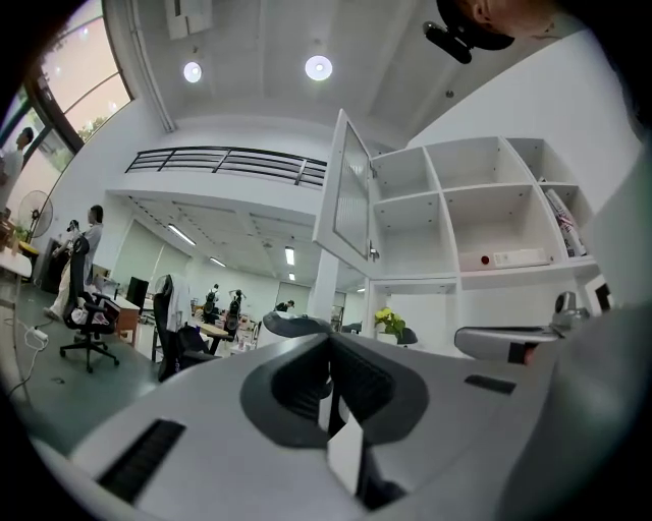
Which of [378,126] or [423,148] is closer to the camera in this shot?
[423,148]

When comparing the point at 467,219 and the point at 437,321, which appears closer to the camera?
the point at 467,219

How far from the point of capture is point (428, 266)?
62.3 centimetres

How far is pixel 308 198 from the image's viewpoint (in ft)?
6.931

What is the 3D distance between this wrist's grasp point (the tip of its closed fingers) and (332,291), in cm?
174.2

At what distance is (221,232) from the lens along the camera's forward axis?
3.287 metres

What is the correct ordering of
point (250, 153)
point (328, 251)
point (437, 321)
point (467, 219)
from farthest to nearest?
point (250, 153) > point (437, 321) > point (467, 219) > point (328, 251)

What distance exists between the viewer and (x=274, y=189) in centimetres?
204.1

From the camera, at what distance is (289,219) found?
229.2 cm

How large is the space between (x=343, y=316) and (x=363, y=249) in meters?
5.765

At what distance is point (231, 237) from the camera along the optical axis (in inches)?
136.62

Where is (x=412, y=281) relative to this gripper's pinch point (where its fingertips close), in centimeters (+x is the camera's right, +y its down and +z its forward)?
(25.1, 1.3, 32.7)

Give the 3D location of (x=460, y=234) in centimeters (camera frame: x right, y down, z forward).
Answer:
(61.8, -11.8, 58.1)

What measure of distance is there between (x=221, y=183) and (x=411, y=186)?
246.5cm

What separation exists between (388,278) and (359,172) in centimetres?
40.3

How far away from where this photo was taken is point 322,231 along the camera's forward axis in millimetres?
306

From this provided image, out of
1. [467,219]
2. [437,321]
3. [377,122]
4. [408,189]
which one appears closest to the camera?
[467,219]

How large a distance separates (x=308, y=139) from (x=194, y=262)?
17.968 ft

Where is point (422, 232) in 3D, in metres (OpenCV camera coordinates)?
(0.462, -0.134, 0.680)

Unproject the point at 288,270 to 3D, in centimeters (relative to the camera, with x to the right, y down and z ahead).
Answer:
(-127.0, 33.8, 492.6)

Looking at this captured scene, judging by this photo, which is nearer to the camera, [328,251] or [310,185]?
[328,251]

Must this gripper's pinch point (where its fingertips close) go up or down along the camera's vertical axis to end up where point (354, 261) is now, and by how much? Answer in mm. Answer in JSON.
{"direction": "up", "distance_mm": 50}

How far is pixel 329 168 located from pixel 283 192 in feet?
6.431

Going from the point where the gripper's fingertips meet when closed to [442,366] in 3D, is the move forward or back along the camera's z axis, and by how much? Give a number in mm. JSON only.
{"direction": "back", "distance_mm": 61}

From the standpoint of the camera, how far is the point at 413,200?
544 millimetres

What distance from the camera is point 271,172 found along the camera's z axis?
234.4 centimetres

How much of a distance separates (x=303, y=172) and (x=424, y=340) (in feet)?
9.507
